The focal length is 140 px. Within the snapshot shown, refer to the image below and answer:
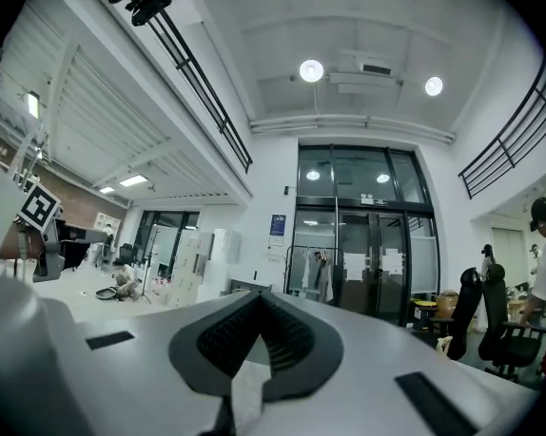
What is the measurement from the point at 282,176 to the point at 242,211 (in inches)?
47.31

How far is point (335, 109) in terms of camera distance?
3.286 metres

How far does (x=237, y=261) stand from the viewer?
275.4 cm

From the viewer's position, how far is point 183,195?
354.3 centimetres

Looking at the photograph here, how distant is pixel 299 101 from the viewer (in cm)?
342.5

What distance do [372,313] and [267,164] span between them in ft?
12.841

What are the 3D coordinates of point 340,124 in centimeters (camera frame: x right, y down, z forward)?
(170.8, -234.2, 314.1)

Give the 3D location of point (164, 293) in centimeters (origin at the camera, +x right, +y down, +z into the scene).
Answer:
(-236.4, 166.5, 242.5)

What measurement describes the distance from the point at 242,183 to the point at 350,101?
358.2 cm

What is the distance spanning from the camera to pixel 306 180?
11.017ft

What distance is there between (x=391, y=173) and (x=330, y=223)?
2.138m

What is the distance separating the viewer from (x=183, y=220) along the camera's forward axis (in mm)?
3783

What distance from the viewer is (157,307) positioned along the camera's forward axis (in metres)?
2.070

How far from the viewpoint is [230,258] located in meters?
2.556

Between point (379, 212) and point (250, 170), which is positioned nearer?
point (379, 212)

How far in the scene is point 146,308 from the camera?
185.4 cm

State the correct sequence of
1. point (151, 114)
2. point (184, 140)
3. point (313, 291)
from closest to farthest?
point (151, 114) → point (184, 140) → point (313, 291)

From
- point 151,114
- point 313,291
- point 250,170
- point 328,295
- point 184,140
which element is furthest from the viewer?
point 250,170

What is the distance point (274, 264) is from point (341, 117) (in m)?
3.698

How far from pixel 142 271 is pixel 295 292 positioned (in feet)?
14.455

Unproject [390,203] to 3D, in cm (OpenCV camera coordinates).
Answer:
(252.2, -31.9, 265.2)

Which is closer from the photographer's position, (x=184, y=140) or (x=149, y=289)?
(x=184, y=140)

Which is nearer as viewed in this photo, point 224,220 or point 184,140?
point 184,140
